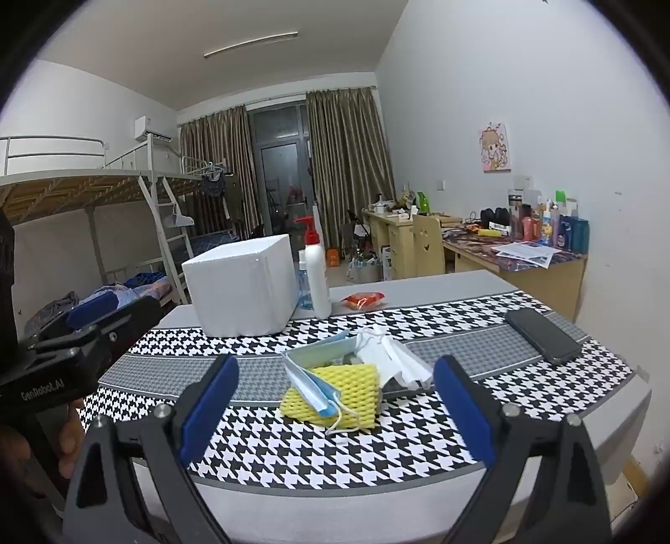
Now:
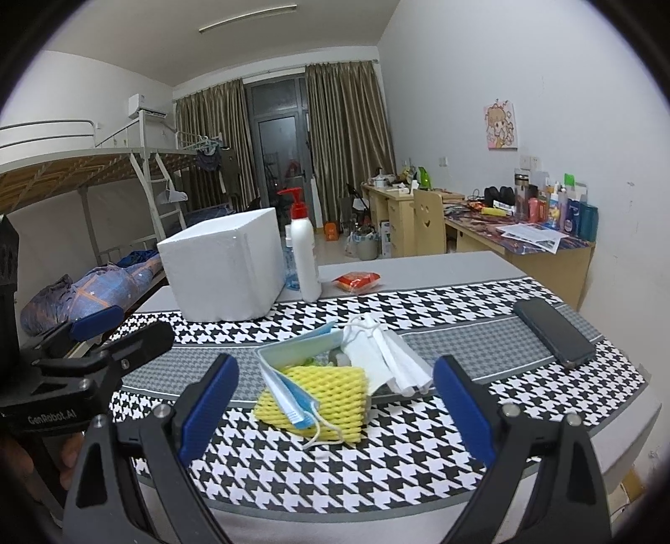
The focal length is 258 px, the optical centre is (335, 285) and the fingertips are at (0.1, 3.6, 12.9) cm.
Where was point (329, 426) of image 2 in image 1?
[349, 412]
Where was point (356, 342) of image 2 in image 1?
[367, 347]
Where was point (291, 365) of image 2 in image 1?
[312, 367]
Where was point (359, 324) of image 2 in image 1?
[369, 332]
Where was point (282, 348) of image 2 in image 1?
[304, 352]
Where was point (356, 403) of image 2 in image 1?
[370, 394]
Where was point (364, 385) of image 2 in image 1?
[377, 379]
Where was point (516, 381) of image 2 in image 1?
[507, 377]
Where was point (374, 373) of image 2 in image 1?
[384, 370]
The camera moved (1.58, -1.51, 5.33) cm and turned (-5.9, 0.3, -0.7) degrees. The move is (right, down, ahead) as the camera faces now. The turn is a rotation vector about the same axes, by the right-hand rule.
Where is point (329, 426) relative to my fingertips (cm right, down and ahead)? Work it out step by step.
Same point in image 1: (349, 412)
Lens distortion: too large to triangulate
Estimated depth: about 18.4 cm
Right of the camera: about -0.5 cm
Down from the camera: about 11.4 cm
Offset = (right, down, depth) - fingertips = (-0.5, 11.4, 18.4) - (0.1, 3.6, 12.9) = (-0.6, 7.8, 5.5) cm
Between the fingers? no
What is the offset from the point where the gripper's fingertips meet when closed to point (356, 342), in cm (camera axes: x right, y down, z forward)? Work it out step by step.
Same point in image 1: (367, 347)
Lens distortion: too large to triangulate
Estimated depth: about 27.0 cm
Right of the camera: about 2.3 cm
Down from the camera: about 6.1 cm
Offset = (right, down, depth) - fingertips = (2.3, 6.1, 27.0) - (0.1, 3.6, 12.9) = (2.2, 2.5, 14.1) cm
Between the fingers? no
